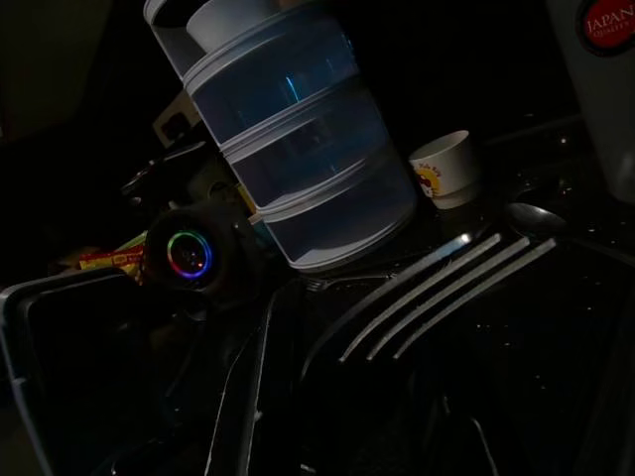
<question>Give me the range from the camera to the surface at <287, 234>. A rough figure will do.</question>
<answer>I'd say 59 cm.</answer>
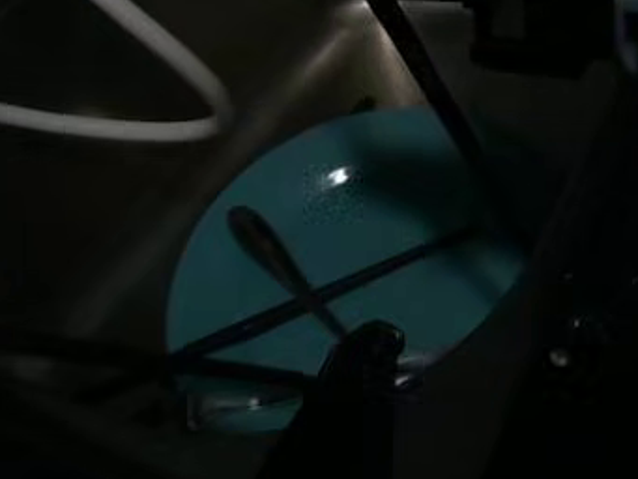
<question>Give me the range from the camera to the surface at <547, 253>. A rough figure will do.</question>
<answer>I'd say 17 cm.</answer>
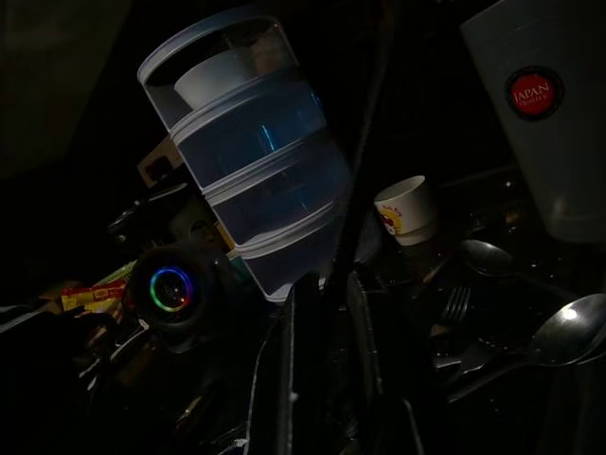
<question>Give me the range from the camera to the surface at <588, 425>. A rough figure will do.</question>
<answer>I'd say 23 cm.</answer>
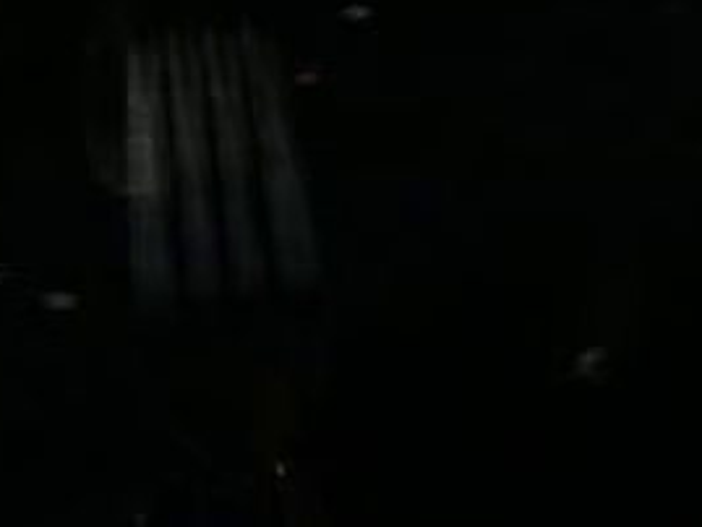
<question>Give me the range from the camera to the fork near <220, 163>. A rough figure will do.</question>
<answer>I'd say 12 cm.</answer>
